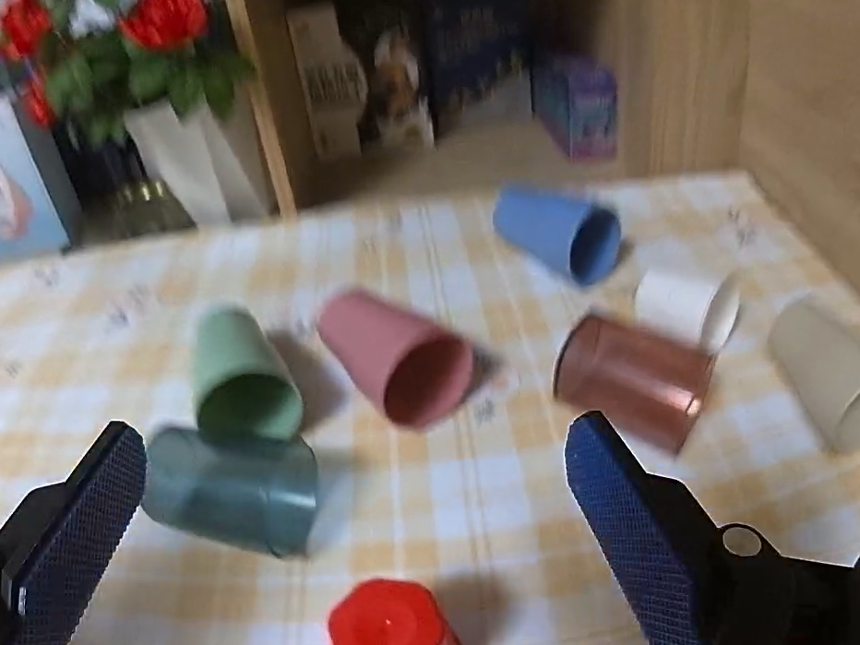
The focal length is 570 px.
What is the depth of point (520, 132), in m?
0.795
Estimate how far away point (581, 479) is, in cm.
10.7
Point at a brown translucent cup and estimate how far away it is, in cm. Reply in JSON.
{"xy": [633, 381], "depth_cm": 30.3}
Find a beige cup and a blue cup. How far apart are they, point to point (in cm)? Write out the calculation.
Beige cup: pixel (836, 381), depth ≈ 25.4 cm
Blue cup: pixel (559, 229), depth ≈ 43.6 cm
Difference across the image ≈ 16.9 cm
Depth difference = 43.6 - 25.4 = 18.2 cm
Straight-line distance = √(difference across the image² + depth difference²) = √(16.9² + 18.2²) = 24.8 cm
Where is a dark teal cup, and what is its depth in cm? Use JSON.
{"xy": [232, 492], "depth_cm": 28.0}
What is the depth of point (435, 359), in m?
0.384
